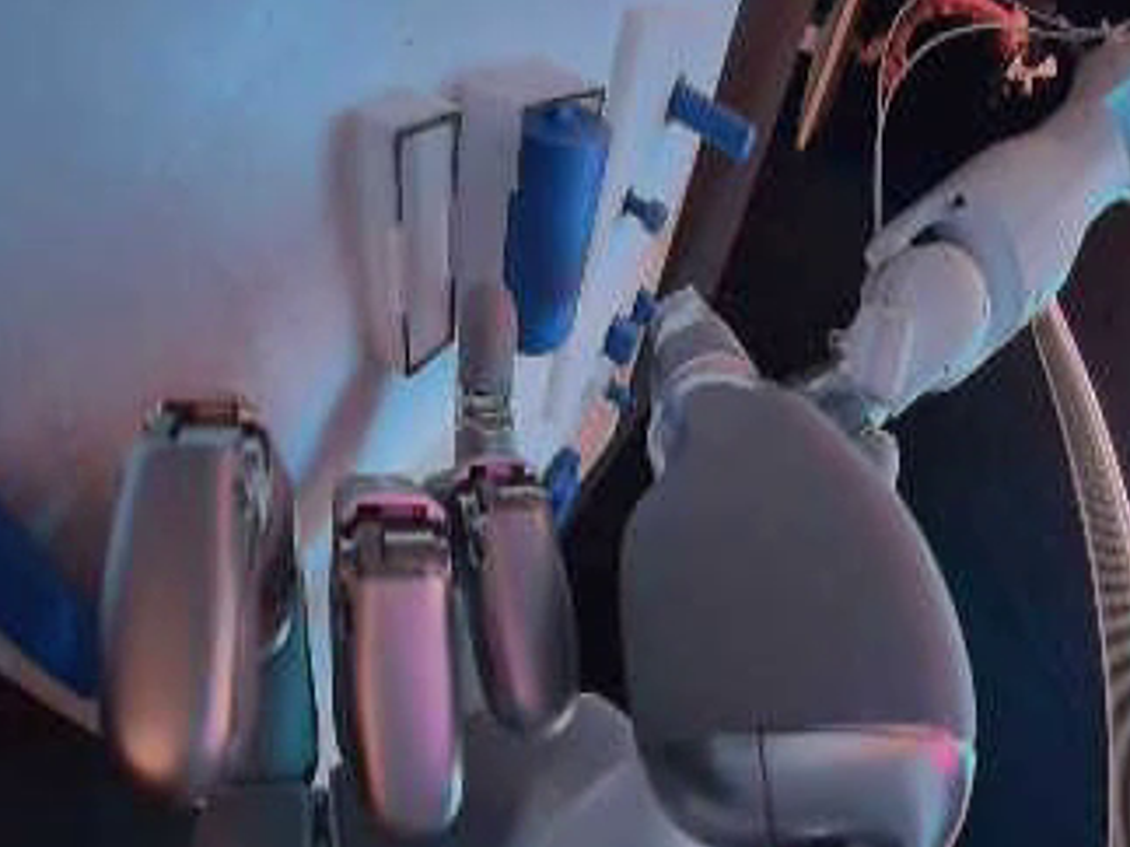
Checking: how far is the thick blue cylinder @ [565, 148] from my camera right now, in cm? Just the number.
10.9
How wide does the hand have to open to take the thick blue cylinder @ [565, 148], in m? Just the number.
0.022
